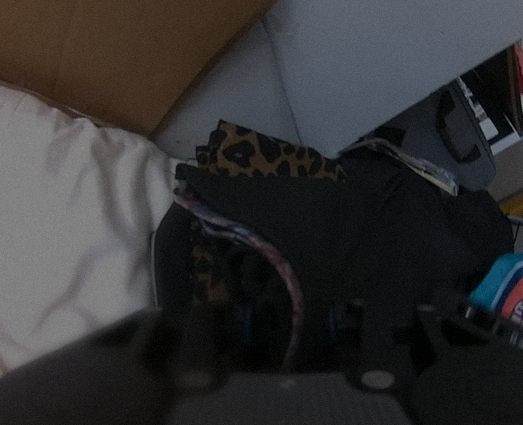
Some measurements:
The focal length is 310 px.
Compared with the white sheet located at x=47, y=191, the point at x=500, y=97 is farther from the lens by 27 cm.
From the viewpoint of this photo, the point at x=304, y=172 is 26 cm away.
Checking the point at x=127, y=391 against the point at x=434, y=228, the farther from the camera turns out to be the point at x=434, y=228.
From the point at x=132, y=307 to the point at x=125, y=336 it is 11 cm.
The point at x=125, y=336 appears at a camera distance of 8 cm.
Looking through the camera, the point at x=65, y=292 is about 15 cm away.
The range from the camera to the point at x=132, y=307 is 18 cm.
